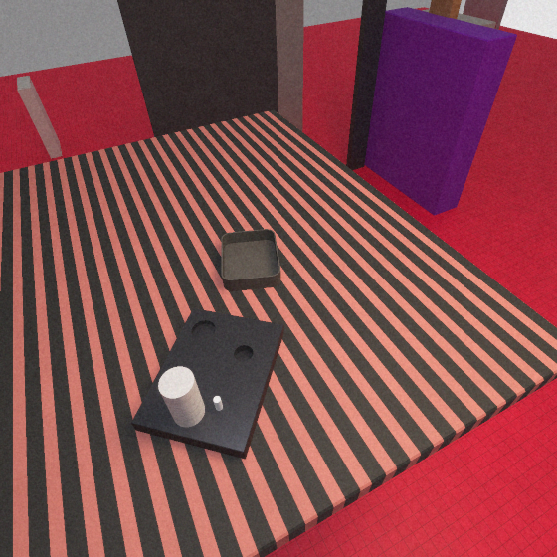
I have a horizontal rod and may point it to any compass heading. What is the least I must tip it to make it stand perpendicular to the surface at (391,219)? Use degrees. about 90 deg
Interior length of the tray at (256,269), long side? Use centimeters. about 9.6 cm
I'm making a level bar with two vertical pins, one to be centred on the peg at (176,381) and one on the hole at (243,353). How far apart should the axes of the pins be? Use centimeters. about 8.1 cm
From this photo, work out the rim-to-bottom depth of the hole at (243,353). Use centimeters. about 1.0 cm
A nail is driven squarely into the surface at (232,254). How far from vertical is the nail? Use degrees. about 0 deg
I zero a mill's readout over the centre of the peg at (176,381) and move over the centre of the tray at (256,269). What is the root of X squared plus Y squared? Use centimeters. about 23.1 cm
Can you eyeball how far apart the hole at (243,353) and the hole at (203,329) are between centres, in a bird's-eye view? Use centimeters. about 5.8 cm
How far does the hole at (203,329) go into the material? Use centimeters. about 0.6 cm
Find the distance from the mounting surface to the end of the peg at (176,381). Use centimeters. about 5.6 cm
